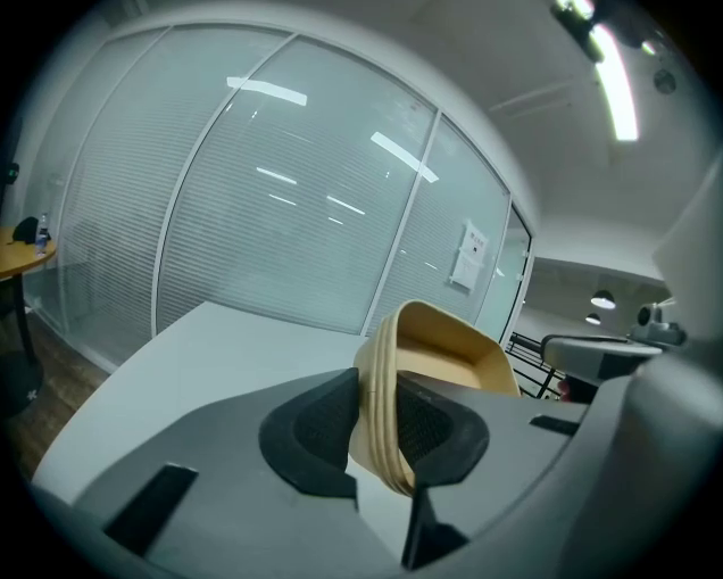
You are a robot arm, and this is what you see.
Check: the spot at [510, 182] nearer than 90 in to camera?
Yes
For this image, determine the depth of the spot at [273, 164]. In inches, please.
About 24.0 in
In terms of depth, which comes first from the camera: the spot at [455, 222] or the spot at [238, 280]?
The spot at [238, 280]
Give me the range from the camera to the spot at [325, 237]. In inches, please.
About 30.6 in
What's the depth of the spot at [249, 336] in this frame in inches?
About 21.4 in
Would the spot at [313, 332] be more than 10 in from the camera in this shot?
Yes
